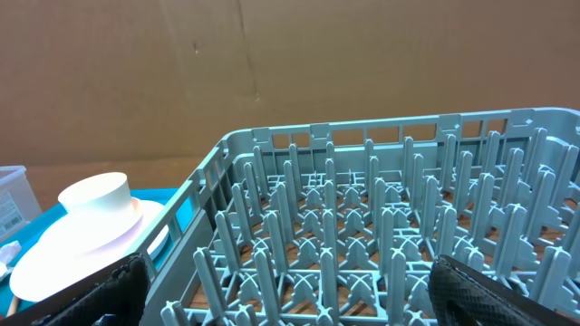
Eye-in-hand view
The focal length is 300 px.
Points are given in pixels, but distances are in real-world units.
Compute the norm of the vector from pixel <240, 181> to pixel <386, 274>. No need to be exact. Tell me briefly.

That's roughly 10 inches.

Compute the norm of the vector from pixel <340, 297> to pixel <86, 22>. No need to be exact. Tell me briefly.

That's roughly 26 inches.

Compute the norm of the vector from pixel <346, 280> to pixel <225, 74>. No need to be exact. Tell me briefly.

That's roughly 17 inches.

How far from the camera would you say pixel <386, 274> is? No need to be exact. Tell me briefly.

11 inches, roughly.

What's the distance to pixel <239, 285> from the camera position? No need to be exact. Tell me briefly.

Looks like 12 inches.

